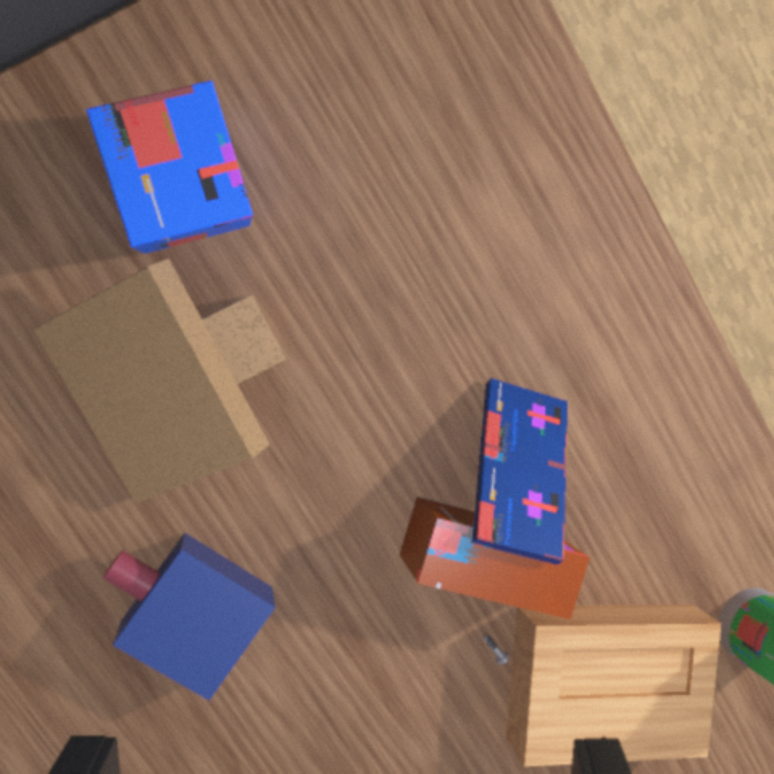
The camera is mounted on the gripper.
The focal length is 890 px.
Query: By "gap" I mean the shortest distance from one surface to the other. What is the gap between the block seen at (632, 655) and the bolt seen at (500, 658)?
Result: 4 mm
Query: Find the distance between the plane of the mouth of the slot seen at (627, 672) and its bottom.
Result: 5 mm
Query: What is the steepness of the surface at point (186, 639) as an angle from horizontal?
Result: 0°
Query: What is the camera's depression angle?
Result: 79°
